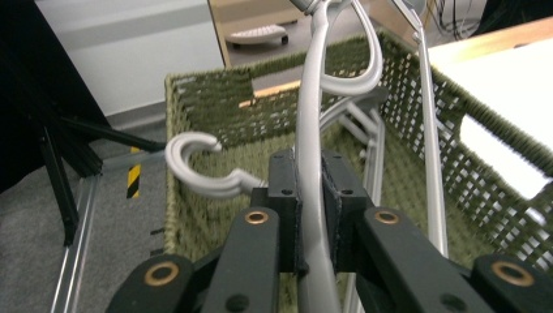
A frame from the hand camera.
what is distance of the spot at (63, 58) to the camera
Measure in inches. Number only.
38.0
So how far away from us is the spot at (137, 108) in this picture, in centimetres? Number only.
140.1
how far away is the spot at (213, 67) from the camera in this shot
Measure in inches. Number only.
55.4
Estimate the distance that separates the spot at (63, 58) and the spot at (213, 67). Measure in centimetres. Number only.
61.8
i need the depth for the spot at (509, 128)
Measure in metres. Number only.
0.206
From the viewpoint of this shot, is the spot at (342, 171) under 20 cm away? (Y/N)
Y
